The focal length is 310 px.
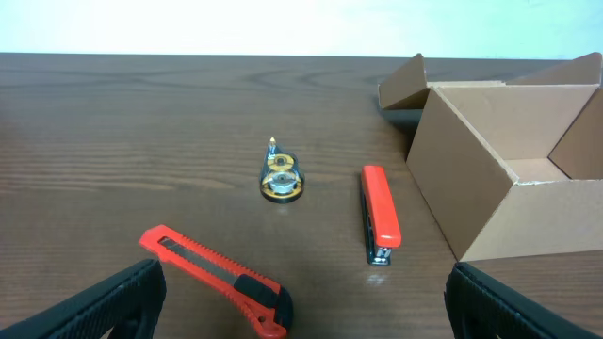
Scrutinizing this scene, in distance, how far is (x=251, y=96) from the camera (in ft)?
1.51

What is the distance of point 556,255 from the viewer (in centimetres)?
27.7

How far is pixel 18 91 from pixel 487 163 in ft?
1.98

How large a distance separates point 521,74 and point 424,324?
21.65 inches

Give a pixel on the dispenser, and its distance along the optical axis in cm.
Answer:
[281,175], 31.6 cm

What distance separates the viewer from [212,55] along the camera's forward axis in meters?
0.57

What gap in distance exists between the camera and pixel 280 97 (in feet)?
1.51

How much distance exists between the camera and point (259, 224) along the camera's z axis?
28.6 centimetres

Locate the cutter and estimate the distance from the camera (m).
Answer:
(212,276), 0.236 m

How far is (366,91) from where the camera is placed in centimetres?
48.7

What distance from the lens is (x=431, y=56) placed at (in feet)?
1.98

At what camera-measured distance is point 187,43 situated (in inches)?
21.84

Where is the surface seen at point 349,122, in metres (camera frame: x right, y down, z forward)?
(0.061, -0.065, 0.420)

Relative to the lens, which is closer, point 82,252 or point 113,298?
point 113,298

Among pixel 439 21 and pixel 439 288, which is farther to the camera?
pixel 439 21

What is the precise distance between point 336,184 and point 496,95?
0.584 feet

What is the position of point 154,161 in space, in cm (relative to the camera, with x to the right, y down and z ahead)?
(-16.9, -1.0, 34.3)

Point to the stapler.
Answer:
[379, 212]

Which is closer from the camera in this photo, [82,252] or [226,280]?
[226,280]

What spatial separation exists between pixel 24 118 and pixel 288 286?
0.42 m
